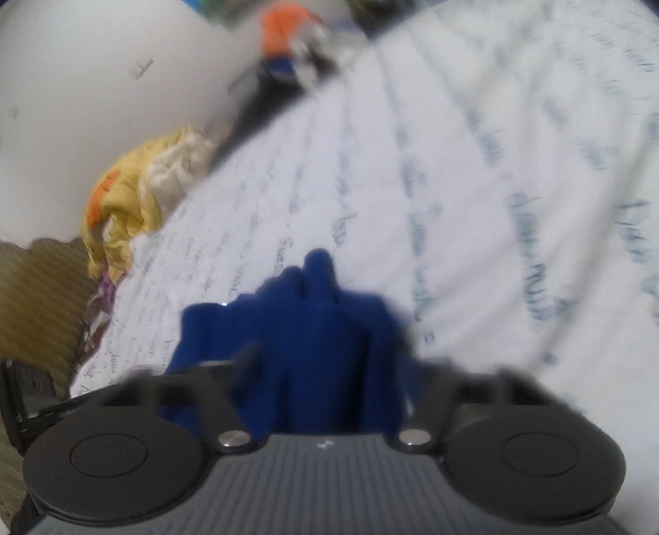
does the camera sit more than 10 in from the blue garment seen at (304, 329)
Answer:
no
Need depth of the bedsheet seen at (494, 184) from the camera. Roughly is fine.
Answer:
7 in
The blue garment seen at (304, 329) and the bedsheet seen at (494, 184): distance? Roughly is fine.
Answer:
6 in
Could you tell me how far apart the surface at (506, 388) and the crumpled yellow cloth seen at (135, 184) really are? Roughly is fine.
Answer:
42 in
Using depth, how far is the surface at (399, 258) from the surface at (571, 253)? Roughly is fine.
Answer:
4 in
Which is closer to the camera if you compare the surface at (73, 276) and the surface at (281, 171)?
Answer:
the surface at (281, 171)
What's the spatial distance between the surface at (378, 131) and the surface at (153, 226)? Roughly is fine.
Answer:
29 in
